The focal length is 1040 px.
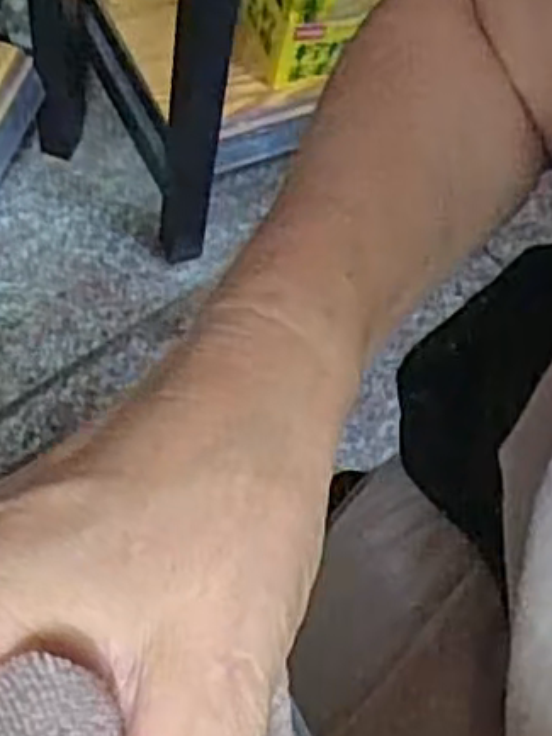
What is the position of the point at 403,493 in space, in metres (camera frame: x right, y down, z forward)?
(0.046, 0.046, 0.387)

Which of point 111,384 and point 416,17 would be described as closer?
point 416,17

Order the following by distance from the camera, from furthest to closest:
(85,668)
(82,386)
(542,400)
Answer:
(82,386), (542,400), (85,668)

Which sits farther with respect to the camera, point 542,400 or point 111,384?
point 111,384

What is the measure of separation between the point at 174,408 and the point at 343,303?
5.0 cm

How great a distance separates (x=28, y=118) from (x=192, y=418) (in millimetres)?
795

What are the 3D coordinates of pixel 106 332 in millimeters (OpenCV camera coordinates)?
(-147, -31, 891)

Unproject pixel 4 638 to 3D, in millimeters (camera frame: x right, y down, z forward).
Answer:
(-47, 47, 175)

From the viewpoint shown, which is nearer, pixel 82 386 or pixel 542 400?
pixel 542 400

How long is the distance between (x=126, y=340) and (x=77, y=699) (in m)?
0.733

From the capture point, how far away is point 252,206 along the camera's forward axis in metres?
0.968

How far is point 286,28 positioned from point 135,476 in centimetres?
72.8

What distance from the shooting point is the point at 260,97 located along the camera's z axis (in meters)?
0.882

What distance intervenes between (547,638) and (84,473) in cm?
13.3

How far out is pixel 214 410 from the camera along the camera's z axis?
0.639ft

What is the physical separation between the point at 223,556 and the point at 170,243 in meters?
0.763

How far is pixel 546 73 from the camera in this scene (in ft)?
1.020

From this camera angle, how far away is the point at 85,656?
17.9cm

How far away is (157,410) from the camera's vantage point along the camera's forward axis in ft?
0.647

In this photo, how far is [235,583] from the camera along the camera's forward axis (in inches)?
7.16

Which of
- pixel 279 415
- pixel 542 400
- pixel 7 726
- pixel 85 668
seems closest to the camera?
pixel 7 726

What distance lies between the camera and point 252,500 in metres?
0.187

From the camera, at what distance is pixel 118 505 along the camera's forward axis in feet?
0.601
